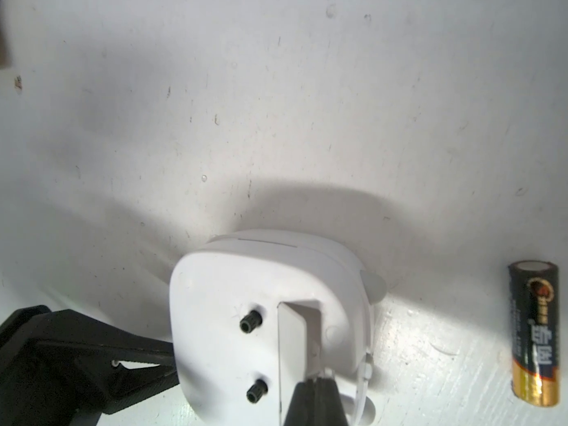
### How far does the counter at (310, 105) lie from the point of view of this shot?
roughly 12.5 cm

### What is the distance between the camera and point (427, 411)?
roughly 12.0 cm

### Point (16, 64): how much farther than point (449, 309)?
roughly 10.4 cm

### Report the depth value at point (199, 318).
roughly 12.2 cm

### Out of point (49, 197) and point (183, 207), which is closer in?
point (183, 207)

